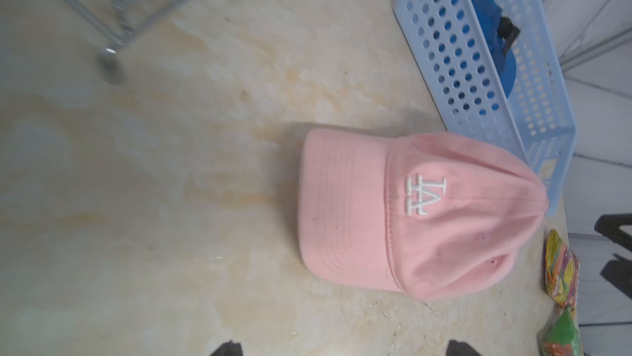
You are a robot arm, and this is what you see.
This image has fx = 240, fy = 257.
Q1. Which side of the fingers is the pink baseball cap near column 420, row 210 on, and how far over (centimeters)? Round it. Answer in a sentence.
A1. To be in line with the pink baseball cap near column 420, row 210, the fingertips should slide 7 cm right.

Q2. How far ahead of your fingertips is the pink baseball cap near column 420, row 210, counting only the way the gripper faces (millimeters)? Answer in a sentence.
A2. Only counting the approach direction, the pink baseball cap near column 420, row 210 is forward of the fingertip plane by 108 mm.

